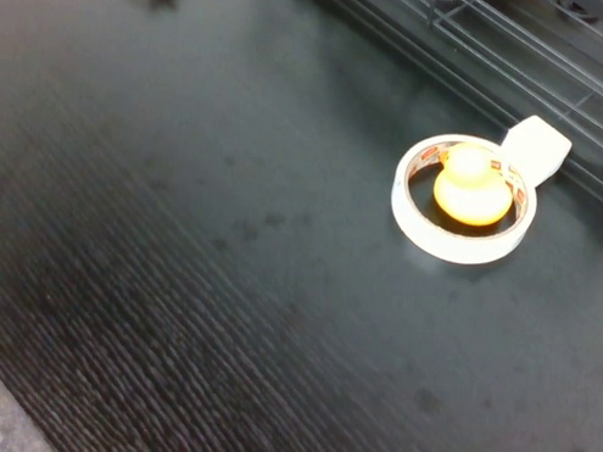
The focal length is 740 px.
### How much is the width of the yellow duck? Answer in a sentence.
I'd say 5.1 centimeters.

